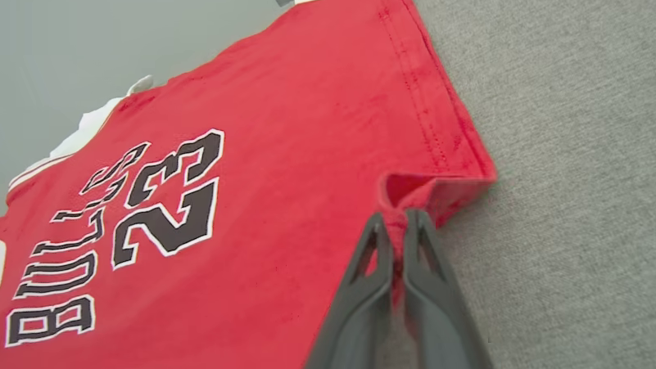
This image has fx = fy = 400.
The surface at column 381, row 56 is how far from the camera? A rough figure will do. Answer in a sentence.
The surface at column 381, row 56 sits 24 cm from the camera.
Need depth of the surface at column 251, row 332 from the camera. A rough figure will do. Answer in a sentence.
The surface at column 251, row 332 is at a depth of 17 cm.
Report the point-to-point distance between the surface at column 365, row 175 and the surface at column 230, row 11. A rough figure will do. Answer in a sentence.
Taking depth into account, the surface at column 365, row 175 and the surface at column 230, row 11 are 66 cm apart.
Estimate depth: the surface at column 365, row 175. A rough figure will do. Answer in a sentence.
The camera sees the surface at column 365, row 175 at a depth of 19 cm.
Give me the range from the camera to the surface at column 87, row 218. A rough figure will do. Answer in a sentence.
In camera coordinates, the surface at column 87, row 218 has a depth of 31 cm.
